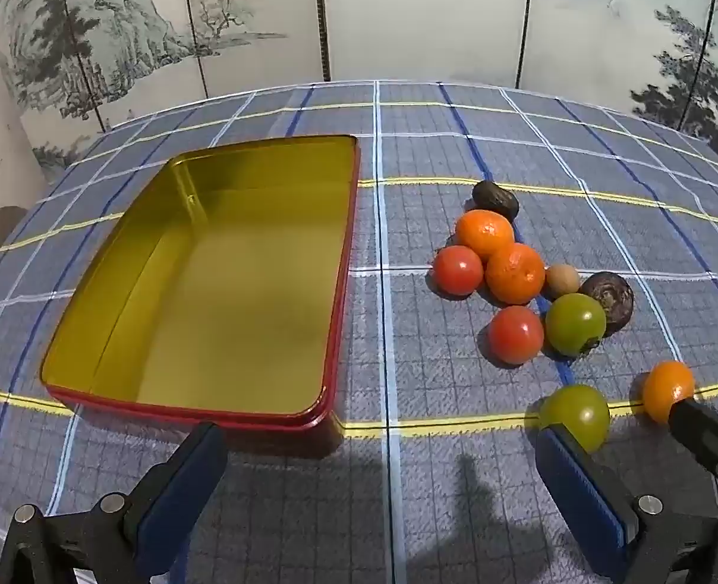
Measured from the camera, is the surface at (573, 273) farther than the surface at (183, 486)? (yes/no) Yes
At what distance from the camera does the surface at (468, 85) appear in centimetres? No need to be exact. Spell it out. Fifty-three centimetres
Which of the two, the surface at (445, 116) or the surface at (456, 533), is further from the camera? The surface at (445, 116)
